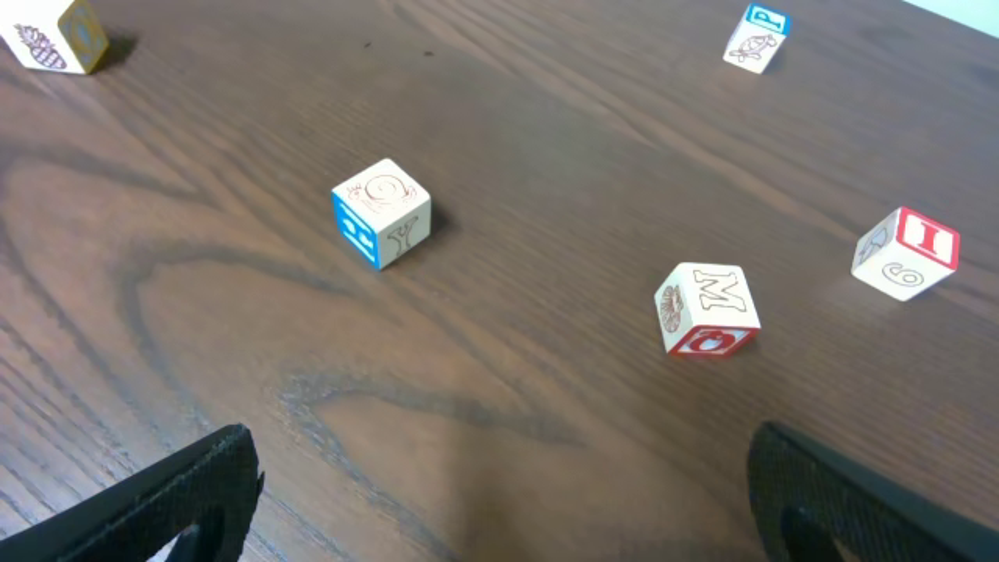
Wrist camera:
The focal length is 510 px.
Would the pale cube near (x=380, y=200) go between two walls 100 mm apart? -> Yes
